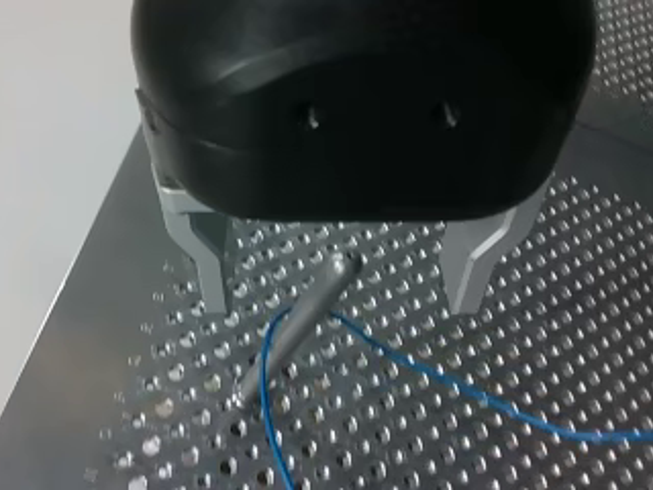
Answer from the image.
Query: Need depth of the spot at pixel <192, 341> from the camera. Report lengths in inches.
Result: 13.3
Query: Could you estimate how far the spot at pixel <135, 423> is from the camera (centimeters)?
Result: 30.8
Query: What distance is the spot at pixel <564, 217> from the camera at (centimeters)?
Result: 48.4
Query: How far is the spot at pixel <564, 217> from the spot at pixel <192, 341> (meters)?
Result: 0.303
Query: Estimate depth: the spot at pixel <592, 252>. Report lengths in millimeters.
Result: 476
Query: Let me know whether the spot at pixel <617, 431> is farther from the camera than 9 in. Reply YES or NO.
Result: YES
